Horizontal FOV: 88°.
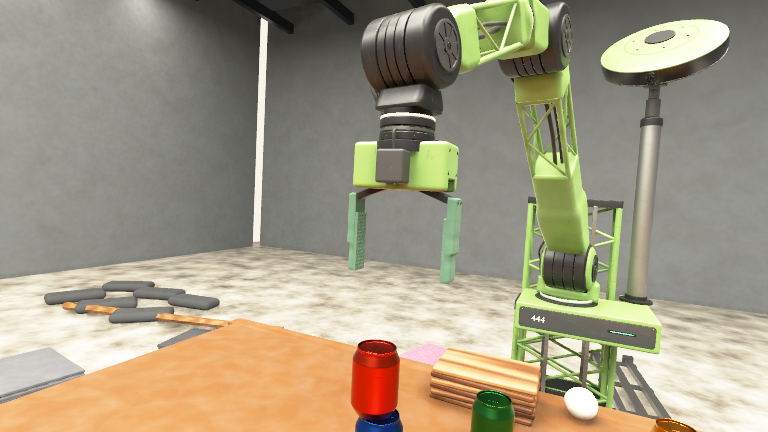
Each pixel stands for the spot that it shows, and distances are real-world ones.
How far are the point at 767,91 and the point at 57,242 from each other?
8995 millimetres

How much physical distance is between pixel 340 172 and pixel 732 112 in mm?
5750

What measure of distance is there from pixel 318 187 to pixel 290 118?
153.5cm

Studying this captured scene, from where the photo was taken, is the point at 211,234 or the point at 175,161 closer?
the point at 175,161

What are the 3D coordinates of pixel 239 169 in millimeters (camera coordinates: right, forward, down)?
(-2801, 7712, -901)

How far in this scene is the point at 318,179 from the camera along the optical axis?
7.674 meters

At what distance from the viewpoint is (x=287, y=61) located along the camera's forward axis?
25.985 feet

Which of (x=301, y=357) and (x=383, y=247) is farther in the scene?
(x=383, y=247)

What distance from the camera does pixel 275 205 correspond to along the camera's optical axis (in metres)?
8.150

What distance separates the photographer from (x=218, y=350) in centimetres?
89.1

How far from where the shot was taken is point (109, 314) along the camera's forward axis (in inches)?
138.89

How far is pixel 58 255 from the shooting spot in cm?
509.4

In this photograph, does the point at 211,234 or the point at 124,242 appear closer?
the point at 124,242

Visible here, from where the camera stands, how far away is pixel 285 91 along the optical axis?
7.962 m

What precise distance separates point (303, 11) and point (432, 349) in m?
7.104

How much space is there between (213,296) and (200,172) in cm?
331.7

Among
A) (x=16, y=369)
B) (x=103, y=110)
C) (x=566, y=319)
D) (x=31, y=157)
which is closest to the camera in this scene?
(x=566, y=319)

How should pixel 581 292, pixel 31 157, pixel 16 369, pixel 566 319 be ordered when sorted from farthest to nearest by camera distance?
pixel 31 157
pixel 16 369
pixel 581 292
pixel 566 319

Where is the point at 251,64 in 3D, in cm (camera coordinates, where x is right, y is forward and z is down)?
(-259.5, 779.5, -296.8)

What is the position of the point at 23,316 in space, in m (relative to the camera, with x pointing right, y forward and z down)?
(-3.107, 3.430, 0.866)

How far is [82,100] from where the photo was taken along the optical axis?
205.18 inches

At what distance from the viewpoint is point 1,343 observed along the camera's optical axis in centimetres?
286.1

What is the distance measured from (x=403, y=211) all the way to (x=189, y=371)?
6.191 m
